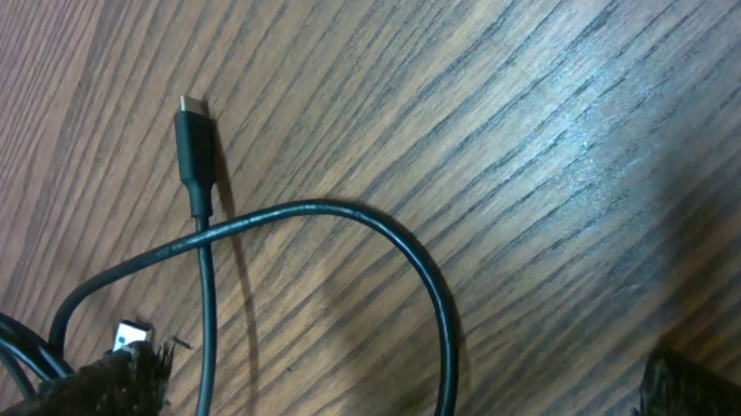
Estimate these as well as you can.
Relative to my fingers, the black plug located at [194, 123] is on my left.
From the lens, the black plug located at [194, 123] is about 0.16 m away.
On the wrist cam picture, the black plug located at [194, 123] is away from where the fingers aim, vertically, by 0.03 m up.
